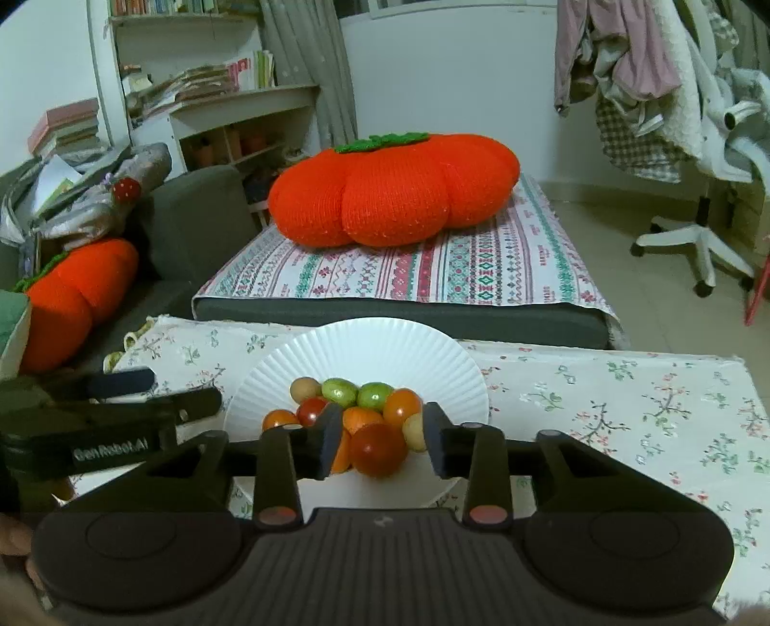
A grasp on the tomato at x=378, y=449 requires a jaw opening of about 40 millimetres.
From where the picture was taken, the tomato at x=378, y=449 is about 233 millimetres away.
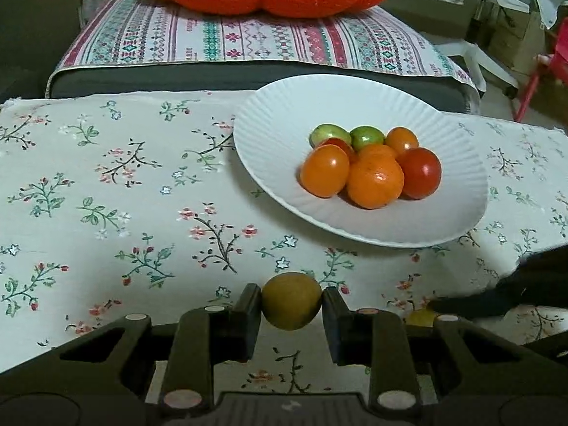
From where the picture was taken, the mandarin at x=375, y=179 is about 249 millimetres away.
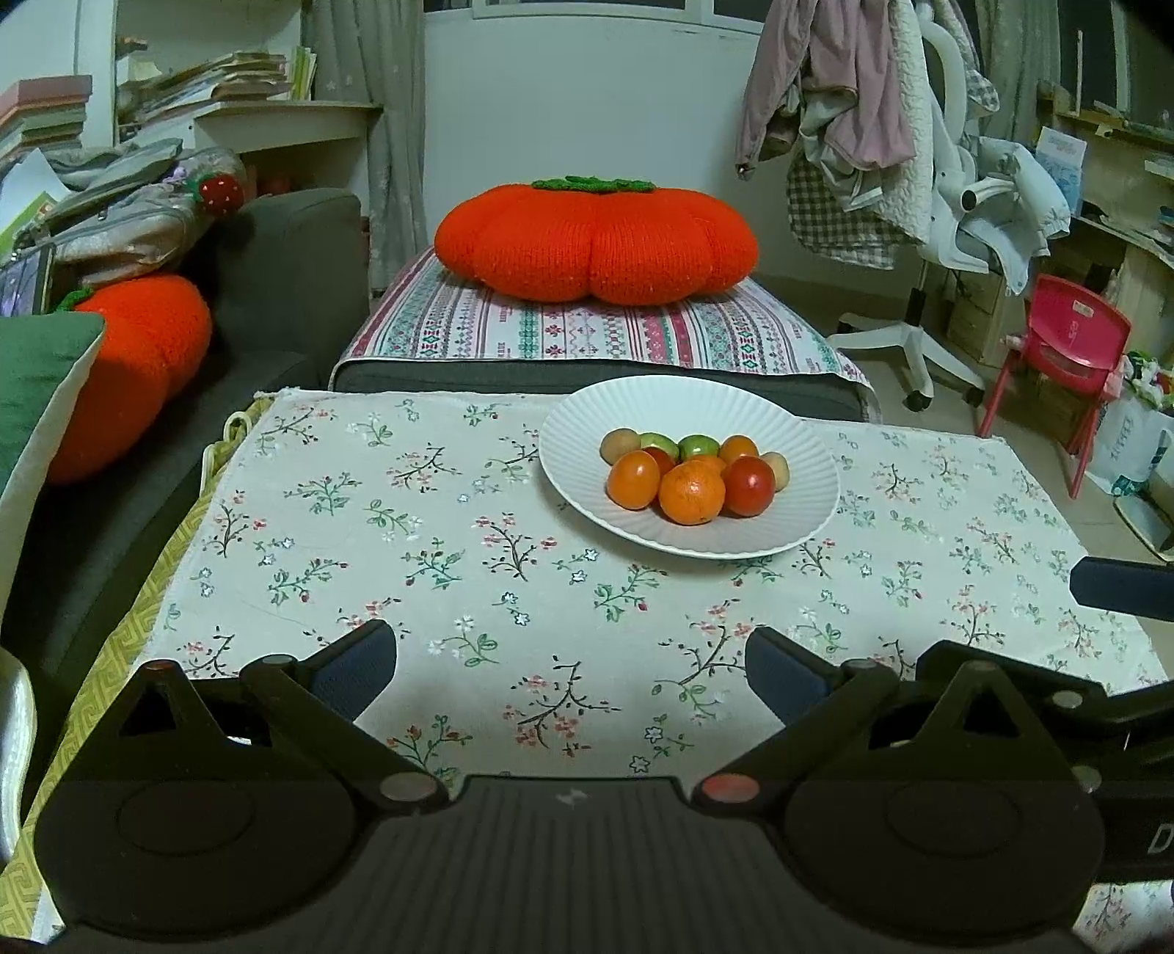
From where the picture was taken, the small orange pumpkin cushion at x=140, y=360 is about 314 millimetres away.
